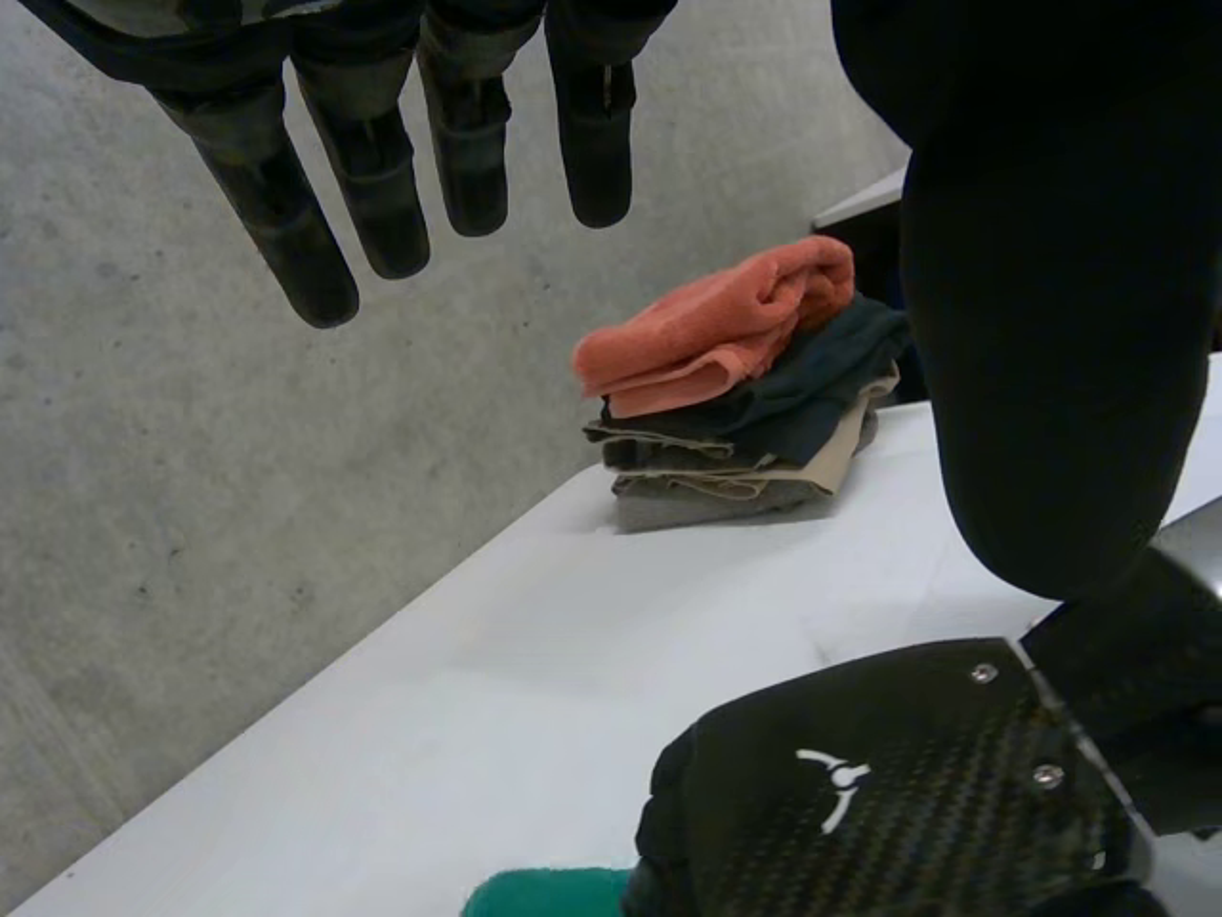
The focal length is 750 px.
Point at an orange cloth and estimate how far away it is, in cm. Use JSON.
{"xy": [718, 329], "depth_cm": 56.9}
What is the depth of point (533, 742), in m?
0.458
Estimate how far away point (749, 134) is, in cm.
153.8
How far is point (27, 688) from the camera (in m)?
0.550
